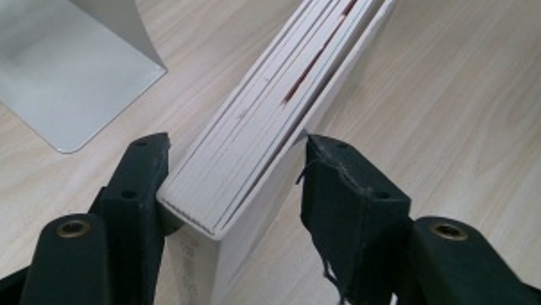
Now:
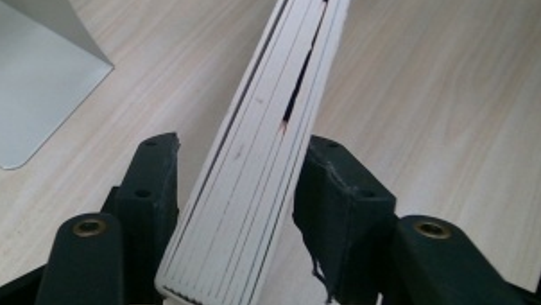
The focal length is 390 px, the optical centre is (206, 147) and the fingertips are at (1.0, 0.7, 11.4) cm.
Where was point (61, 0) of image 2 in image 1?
[128, 2]
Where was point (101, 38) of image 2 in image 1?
[158, 42]
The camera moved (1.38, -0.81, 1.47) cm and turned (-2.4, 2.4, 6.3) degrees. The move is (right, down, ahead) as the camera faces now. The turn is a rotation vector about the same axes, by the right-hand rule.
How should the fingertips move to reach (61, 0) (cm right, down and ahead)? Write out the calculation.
In image 1: (128, 2)
Lens distortion: small
With the camera's turn undone = (128, 2) rotated by (2.4, -2.4, -6.3) degrees = (93, -8)
Shift in x = 93 - 61 = 32 px
Pixels from centre = 93 - 206 = -113 px
Depth = (focal length · move right - pixels from centre · move ahead) / shift = (390 · 1.38 - (-113) · 1.47) / 32 = (538.2 - (-166.11)) / 32 = 704.31 / 32 = 22.0 cm
Right of the camera = (x - centre x) · depth / focal length = (61 - 206) · 22.0 / 390 = -8.2 cm
Down from the camera = (y - centre y) · depth / focal length = (0 - 147) · 22.0 / 390 = -8.3 cm
Offset = (right, down, depth) - fingertips = (-8.2, -8.3, 22.0) - (1.0, 0.7, 11.4) = (-9.2, -9.0, 10.6) cm
Would the fingertips close on that exact spot? no
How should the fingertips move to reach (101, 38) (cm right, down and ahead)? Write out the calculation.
In image 1: (158, 42)
Lens distortion: small
With the camera's turn undone = (158, 42) rotated by (2.4, -2.4, -6.3) degrees = (128, 30)
Shift in x = 128 - 101 = 27 px
Pixels from centre = 128 - 206 = -78 px
Depth = (focal length · move right - pixels from centre · move ahead) / shift = (390 · 1.38 - (-78) · 1.47) / 27 = (538.2 - (-114.66)) / 27 = 652.86 / 27 = 24.2 cm
Right of the camera = (x - centre x) · depth / focal length = (101 - 206) · 24.2 / 390 = -6.5 cm
Down from the camera = (y - centre y) · depth / focal length = (38 - 147) · 24.2 / 390 = -6.8 cm
Offset = (right, down, depth) - fingertips = (-6.5, -6.8, 24.2) - (1.0, 0.7, 11.4) = (-7.5, -7.5, 12.8) cm
Would the fingertips close on that exact spot? no
